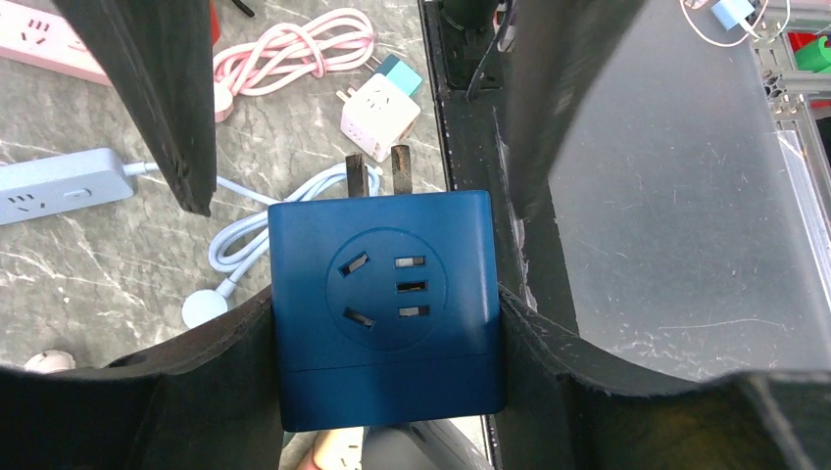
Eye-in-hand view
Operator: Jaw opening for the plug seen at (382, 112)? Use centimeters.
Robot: 6.7 centimeters
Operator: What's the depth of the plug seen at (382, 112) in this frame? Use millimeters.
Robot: 407 millimeters
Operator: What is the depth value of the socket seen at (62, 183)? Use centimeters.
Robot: 34.3 centimeters
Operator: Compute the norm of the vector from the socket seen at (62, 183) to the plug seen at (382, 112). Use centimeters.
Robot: 27.7 centimeters
